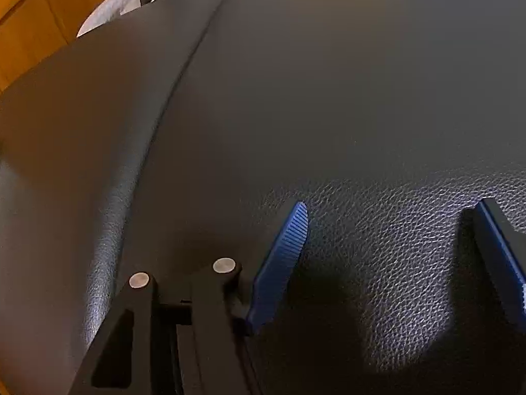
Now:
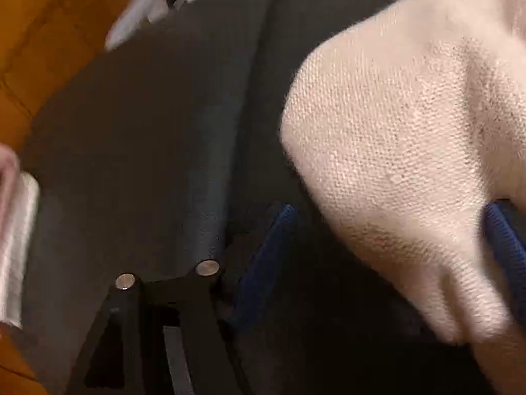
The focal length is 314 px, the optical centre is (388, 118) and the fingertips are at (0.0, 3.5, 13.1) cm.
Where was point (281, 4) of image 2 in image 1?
[221, 14]
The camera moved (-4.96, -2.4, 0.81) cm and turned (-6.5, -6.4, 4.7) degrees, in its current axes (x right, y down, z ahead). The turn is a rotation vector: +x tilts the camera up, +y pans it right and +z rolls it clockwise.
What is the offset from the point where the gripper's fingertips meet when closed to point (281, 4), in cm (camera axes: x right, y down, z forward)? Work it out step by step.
Match in image 1: (221, 14)
Lens distortion: too large to triangulate
Depth ≈ 30.7 cm
Right of the camera ≈ -11.5 cm
Down from the camera ≈ -12.2 cm
Offset = (right, down, depth) - fingertips = (-11.5, -12.2, 30.7) - (0.0, 3.5, 13.1) = (-11.5, -15.7, 17.6) cm
Between the fingers? no
